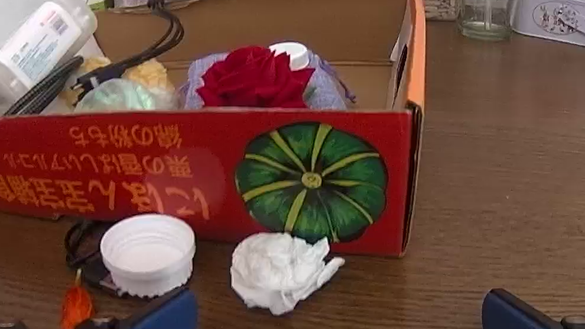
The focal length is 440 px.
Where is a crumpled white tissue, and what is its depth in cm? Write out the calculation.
Pixel: (282, 272)
Endpoints: (240, 298), (307, 242)
Size in pixels = √((307 − 240)² + (298 − 242)²) = 87 px
Actual size ≈ 3.3 cm
Distance from the camera = focal length × actual size ÷ size in pixels = 440 × 3.3 ÷ 87 = 16.7 cm
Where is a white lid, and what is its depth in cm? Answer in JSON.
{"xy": [147, 250], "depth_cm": 16.7}
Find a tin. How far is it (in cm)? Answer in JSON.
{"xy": [559, 12], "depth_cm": 42.1}
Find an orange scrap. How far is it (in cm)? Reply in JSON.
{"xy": [76, 306], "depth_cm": 15.0}
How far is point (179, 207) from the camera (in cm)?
18.4
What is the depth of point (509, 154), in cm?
25.1
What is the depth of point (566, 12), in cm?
41.8
